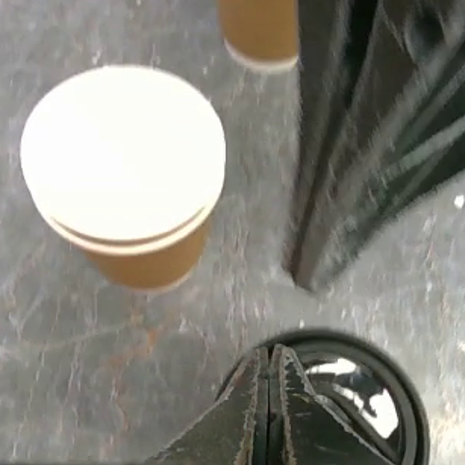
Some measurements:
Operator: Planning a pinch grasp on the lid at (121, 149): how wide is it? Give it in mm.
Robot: My estimate is 88 mm.
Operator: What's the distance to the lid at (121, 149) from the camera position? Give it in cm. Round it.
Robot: About 26 cm.
